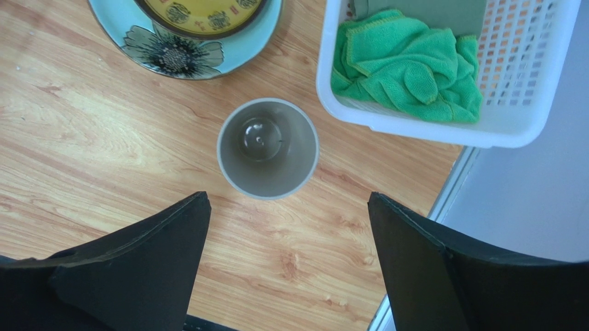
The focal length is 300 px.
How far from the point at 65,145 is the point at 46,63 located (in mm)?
92

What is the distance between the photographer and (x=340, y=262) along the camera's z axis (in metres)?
0.42

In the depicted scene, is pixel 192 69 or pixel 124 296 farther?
pixel 192 69

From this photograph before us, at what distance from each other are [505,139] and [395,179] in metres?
0.14

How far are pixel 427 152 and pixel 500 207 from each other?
0.13 meters

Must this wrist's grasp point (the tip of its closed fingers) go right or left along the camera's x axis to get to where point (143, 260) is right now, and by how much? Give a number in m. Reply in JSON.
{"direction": "left", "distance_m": 0.041}

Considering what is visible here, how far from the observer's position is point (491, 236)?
412 mm

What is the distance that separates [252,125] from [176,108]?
0.307ft

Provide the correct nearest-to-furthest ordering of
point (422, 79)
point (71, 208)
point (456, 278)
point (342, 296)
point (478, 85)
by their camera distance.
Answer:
point (456, 278), point (422, 79), point (71, 208), point (478, 85), point (342, 296)

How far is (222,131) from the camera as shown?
0.24m

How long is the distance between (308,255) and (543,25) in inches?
15.41

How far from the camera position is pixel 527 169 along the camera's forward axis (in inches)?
16.04

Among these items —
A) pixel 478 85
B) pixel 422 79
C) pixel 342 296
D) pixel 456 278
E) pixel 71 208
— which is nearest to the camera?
pixel 456 278

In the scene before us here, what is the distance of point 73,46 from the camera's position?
32.6 centimetres

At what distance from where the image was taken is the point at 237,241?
1.292 feet

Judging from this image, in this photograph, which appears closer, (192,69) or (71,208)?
(192,69)

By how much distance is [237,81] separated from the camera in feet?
1.19

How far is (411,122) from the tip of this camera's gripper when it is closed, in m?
0.20

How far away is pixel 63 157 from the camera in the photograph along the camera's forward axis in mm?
342

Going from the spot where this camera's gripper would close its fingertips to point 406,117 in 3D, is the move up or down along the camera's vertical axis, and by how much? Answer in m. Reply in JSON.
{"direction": "up", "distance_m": 0.066}

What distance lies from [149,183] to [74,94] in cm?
13.0

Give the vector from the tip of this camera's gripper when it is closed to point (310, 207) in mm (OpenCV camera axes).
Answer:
(28, 41, 255)

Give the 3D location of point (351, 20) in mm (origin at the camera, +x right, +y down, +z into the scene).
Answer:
(73, -173, 354)

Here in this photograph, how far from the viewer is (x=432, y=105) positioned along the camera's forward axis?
31.2cm

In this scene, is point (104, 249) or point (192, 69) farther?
point (192, 69)

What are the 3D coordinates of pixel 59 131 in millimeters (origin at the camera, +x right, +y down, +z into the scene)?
(-265, -38, 337)

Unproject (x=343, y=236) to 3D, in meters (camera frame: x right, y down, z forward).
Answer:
(0.075, 0.102, 0.420)
